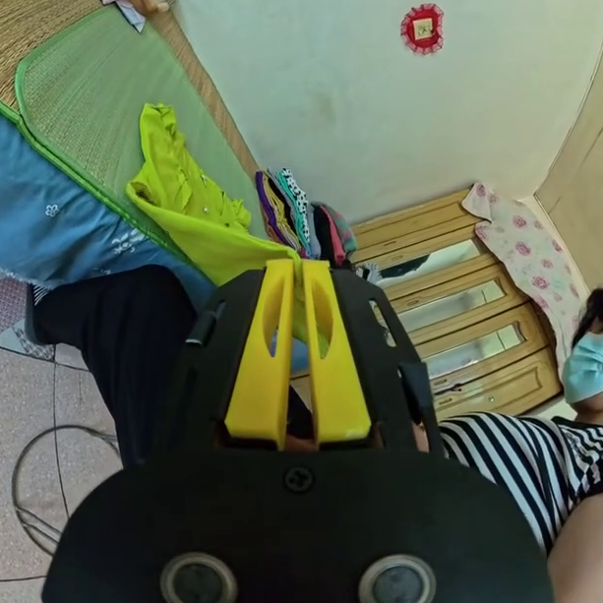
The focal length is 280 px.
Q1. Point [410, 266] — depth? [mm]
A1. 2108 mm

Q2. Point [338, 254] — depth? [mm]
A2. 1892 mm

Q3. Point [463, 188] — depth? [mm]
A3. 2144 mm

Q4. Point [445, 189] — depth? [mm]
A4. 2134 mm

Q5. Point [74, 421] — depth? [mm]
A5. 661 mm

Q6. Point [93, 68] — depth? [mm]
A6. 318 mm

